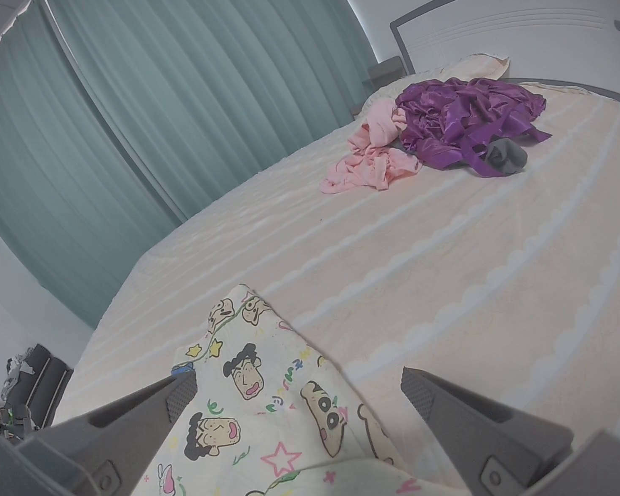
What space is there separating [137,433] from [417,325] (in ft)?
0.59

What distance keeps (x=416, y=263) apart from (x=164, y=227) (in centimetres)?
169.9

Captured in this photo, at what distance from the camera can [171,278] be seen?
1.647ft

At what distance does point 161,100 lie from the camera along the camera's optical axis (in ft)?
3.35

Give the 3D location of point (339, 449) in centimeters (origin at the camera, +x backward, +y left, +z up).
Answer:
(-9.8, -2.0, -11.8)

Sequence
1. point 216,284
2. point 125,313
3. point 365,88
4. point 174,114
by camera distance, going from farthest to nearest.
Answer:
point 365,88 → point 174,114 → point 125,313 → point 216,284

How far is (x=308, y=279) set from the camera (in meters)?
0.26

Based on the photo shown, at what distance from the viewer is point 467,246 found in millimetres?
189

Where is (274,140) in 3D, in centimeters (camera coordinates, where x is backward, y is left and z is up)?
(-136.5, 22.7, 71.2)

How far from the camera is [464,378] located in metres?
0.11

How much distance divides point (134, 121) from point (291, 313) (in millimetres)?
1581

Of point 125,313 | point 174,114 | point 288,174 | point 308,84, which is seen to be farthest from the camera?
point 308,84

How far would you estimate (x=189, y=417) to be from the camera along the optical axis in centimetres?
15.8

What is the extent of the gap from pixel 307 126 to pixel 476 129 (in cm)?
132.5

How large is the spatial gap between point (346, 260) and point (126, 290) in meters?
0.92

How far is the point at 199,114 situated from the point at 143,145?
41.1cm

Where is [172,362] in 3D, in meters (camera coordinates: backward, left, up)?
(-0.242, 0.189, -0.156)

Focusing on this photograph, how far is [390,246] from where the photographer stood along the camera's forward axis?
24.0 centimetres

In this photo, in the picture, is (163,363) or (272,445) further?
(163,363)

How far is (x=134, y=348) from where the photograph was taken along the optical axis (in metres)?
0.32

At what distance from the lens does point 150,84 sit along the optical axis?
3.112ft

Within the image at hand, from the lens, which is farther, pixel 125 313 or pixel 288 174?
pixel 288 174

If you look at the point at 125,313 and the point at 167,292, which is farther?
the point at 125,313
